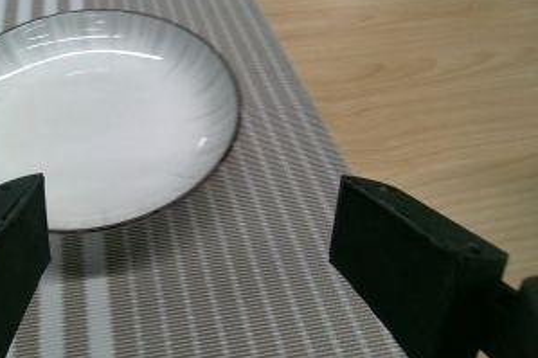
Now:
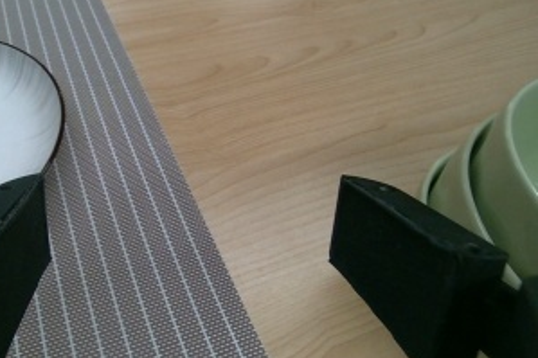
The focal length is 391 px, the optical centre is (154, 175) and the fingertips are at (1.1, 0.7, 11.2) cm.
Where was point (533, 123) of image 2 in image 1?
out of view
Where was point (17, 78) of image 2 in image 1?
[178, 58]
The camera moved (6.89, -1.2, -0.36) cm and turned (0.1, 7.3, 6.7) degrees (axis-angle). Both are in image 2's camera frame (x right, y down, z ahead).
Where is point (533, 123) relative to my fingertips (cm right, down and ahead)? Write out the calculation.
In image 1: out of view, so can't triangulate
Depth by eye ~ 16.7 cm
Right of the camera = (x - centre x) * depth / focal length = (533 - 154) * 16.7 / 391 = 16.2 cm
Down from the camera = (y - centre y) * depth / focal length = (123 - 175) * 16.7 / 391 = -2.2 cm
From the fingertips = (right, down, depth) - fingertips = (16.2, -2.2, 16.7) - (1.1, 0.7, 11.2) = (15.1, -2.9, 5.5) cm
Between the fingers? no
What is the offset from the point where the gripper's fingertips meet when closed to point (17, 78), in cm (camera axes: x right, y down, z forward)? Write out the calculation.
In image 1: (178, 58)
Lens distortion: small
With the camera's turn undone = (178, 58) rotated by (-0.1, -7.3, -6.7) degrees = (114, 59)
Shift in x = 114 - 17 = 97 px
Pixels from centre = 114 - 154 = -40 px
Depth = (focal length * move right - pixels from centre * move ahead) / shift = (391 * 6.89 - (-40) * (-0.36)) / 97 = (2693.99 - 14.4) / 97 = 2679.59 / 97 = 27.6 cm
Right of the camera = (x - centre x) * depth / focal length = (17 - 154) * 27.6 / 391 = -9.7 cm
Down from the camera = (y - centre y) * depth / focal length = (78 - 175) * 27.6 / 391 = -6.8 cm
From the fingertips = (right, down, depth) - fingertips = (-9.7, -6.8, 27.6) - (1.1, 0.7, 11.2) = (-10.8, -7.5, 16.4) cm
Between the fingers? no
